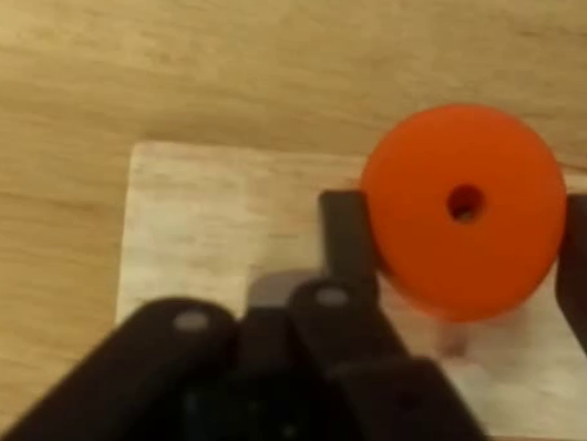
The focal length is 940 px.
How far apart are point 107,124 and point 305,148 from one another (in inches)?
1.68

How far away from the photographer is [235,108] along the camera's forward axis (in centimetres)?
20.3

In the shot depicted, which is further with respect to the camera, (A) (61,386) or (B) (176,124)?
(B) (176,124)

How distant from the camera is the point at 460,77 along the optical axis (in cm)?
20.8

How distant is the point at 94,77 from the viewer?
0.201 metres

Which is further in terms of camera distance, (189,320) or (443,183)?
(443,183)

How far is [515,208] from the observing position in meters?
0.161

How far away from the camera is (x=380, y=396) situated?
0.099 m

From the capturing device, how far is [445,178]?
16.2cm

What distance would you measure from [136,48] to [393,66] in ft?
0.185

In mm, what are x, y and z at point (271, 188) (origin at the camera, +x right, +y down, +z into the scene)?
(-5, -7, 200)

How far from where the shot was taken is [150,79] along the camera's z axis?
0.202 meters

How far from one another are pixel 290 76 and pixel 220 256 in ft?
0.138

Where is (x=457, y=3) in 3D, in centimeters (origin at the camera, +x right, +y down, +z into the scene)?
(3.7, -4.9, 20.9)

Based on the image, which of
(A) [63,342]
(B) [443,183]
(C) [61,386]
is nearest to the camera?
(C) [61,386]

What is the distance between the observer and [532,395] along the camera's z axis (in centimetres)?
19.9

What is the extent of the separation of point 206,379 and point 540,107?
0.124 meters

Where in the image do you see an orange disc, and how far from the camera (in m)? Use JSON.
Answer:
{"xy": [465, 161], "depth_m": 0.162}
